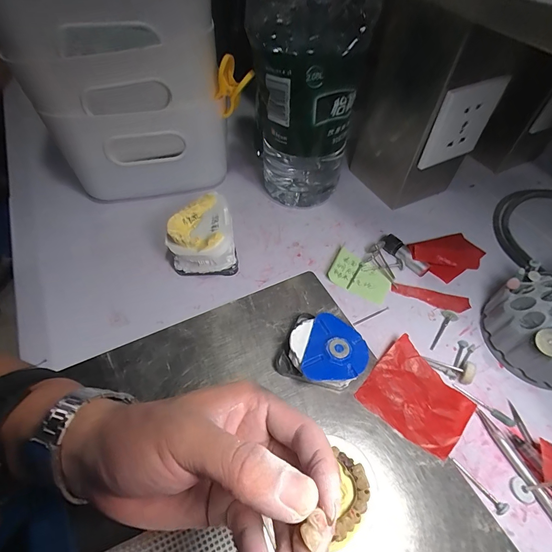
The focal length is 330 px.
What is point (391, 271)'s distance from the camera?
37.4 cm

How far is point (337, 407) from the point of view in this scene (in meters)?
0.283

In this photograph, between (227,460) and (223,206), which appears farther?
(223,206)

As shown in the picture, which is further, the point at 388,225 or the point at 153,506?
the point at 388,225

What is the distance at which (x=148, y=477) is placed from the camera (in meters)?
0.145

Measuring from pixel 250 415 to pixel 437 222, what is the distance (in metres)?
0.367

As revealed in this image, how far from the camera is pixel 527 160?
0.504m

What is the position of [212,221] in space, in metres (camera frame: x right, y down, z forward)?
(-0.064, -0.055, 0.333)

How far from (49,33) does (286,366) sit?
0.344m

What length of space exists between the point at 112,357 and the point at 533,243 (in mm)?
492

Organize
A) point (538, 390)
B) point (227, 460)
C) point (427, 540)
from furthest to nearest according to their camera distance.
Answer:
point (538, 390) > point (427, 540) > point (227, 460)

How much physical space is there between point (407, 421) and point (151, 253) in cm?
30.9

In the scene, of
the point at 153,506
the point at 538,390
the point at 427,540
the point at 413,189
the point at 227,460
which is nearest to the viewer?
the point at 227,460

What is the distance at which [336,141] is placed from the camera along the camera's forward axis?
0.362 meters

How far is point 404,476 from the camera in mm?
252

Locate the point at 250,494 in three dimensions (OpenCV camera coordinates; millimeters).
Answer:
(-10, 85, 129)

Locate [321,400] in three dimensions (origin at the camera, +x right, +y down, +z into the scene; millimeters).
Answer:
(40, 108, 285)

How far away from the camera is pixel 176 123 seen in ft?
1.164

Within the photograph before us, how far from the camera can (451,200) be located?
0.452 m

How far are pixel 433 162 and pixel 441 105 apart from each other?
0.070 m

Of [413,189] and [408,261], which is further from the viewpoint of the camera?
[413,189]

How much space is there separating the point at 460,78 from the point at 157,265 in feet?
1.190

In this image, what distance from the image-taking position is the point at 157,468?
144 millimetres
